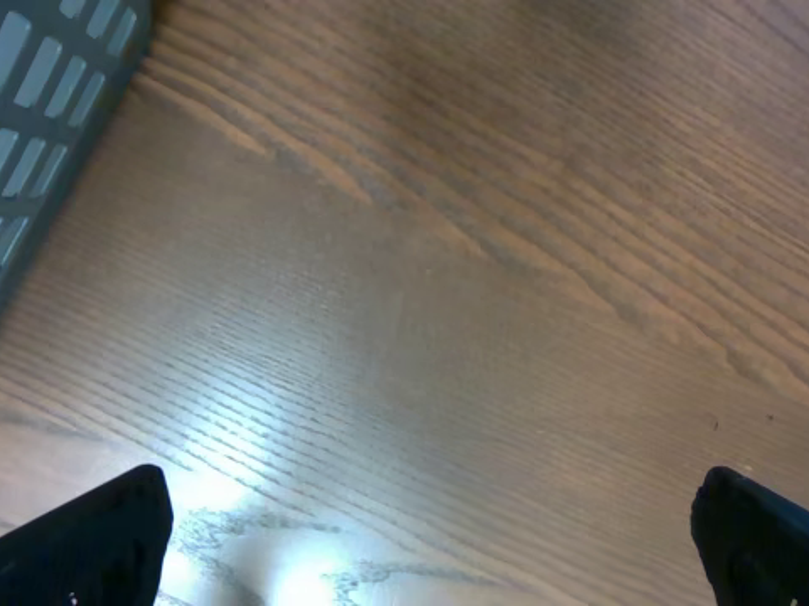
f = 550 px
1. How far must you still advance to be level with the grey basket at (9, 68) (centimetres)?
I'd say 12.6 cm.
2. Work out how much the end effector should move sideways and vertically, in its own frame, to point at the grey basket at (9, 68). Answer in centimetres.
It's 14.1 cm left and 6.3 cm up.
